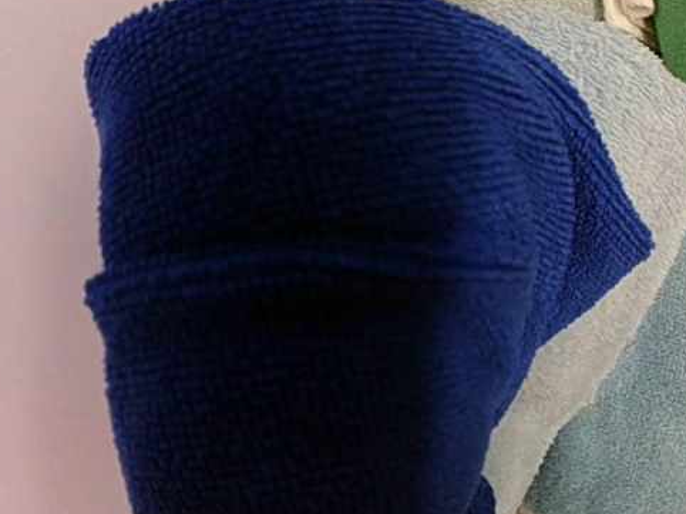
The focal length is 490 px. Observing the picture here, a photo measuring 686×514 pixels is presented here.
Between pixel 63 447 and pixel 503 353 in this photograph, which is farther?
pixel 63 447

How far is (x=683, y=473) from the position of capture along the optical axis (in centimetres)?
11.8

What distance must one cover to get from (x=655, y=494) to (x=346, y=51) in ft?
0.523

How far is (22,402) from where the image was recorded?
185 millimetres

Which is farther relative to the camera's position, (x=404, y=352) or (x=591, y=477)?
(x=591, y=477)

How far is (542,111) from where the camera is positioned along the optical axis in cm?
6.3

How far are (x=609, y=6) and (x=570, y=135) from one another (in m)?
0.112

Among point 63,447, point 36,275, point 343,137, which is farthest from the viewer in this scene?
point 63,447

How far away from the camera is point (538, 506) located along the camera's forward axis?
0.163 m

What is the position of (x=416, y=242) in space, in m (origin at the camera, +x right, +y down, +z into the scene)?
(0.008, -0.002, 0.054)

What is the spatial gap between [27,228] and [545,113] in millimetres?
190

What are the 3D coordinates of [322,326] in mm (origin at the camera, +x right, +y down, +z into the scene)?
(-2, 7, 51)

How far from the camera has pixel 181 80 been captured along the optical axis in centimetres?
4.8

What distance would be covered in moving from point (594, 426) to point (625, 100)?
103mm

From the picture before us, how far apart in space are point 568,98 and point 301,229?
0.161ft

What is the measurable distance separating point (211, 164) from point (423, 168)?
0.023m

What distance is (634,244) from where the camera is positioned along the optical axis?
87 mm

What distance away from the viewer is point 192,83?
0.158 ft

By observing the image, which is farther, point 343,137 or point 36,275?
point 36,275

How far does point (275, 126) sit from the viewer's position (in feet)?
0.161

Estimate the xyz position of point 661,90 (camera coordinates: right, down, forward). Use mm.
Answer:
(81, -40, 101)

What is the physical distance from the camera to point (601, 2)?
0.145 meters

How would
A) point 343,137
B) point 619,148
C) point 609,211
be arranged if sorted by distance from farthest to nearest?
point 619,148 → point 609,211 → point 343,137
